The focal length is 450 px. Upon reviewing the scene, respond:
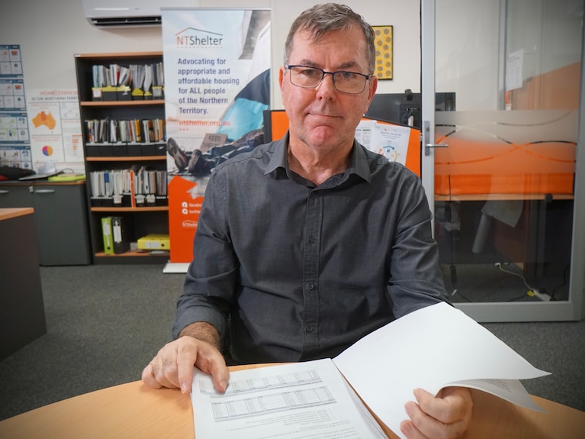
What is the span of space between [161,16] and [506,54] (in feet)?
9.49

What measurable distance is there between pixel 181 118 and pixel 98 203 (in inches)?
45.4

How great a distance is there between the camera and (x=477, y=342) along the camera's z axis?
626 millimetres

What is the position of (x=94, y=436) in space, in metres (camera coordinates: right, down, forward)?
(-0.26, 0.28, 0.59)

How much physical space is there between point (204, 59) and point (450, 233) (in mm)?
2369

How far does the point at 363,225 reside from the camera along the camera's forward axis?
1065 millimetres

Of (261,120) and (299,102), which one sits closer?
(299,102)

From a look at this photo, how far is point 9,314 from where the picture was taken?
92.2 inches

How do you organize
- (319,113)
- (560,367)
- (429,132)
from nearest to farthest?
(319,113) < (560,367) < (429,132)

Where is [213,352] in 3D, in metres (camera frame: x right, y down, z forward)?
(-0.13, 0.22, 0.75)

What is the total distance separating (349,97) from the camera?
102 cm

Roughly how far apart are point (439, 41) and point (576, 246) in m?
1.42

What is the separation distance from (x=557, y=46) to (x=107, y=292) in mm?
3350

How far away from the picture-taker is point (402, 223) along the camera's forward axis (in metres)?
1.06

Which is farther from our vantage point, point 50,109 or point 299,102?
point 50,109

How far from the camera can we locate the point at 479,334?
64cm

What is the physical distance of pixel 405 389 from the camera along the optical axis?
0.62 metres

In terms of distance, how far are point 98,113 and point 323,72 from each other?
3797 mm

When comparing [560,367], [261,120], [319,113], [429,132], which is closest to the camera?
[319,113]

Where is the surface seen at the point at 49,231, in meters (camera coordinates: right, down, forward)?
(-2.21, 0.11, 4.04)

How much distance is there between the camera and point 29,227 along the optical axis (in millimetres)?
2532

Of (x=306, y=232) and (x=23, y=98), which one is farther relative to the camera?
(x=23, y=98)

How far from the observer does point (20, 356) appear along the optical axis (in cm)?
234
